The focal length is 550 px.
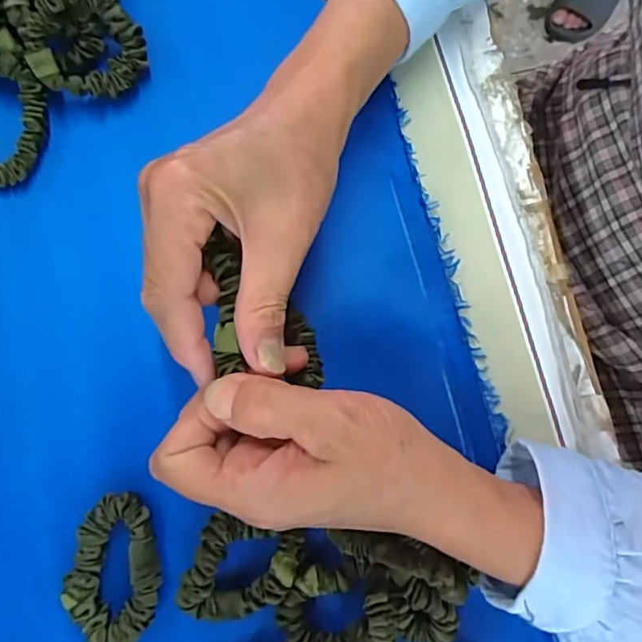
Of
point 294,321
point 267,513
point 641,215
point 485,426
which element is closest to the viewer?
point 267,513

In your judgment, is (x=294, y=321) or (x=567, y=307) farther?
(x=567, y=307)

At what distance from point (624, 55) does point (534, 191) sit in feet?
0.447

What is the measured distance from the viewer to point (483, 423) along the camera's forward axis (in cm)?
30.5

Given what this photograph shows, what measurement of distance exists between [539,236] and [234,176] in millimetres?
189

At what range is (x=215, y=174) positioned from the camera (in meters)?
0.213

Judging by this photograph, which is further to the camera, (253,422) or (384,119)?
(384,119)

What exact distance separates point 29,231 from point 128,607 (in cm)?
23.2

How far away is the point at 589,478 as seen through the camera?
0.839 ft

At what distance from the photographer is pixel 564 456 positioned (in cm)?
26.8

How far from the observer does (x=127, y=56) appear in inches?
12.44

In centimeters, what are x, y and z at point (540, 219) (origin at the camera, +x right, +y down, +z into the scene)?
(12.7, -5.9, 31.6)

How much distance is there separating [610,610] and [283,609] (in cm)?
15.1

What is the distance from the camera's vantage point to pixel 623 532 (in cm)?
24.2

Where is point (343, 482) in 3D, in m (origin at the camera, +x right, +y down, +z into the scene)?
(0.009, 0.062, 0.217)

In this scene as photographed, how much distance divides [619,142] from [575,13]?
94.4 cm

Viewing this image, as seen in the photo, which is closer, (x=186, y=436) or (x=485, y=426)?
(x=186, y=436)

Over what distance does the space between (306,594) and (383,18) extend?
0.936 feet

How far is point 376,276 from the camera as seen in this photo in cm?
31.8

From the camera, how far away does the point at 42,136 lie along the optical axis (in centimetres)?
32.3

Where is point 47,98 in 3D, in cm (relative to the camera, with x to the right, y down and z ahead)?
(-16.6, -13.5, 32.6)

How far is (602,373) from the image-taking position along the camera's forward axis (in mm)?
377

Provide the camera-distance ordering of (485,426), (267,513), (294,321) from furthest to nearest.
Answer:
(485,426) → (294,321) → (267,513)
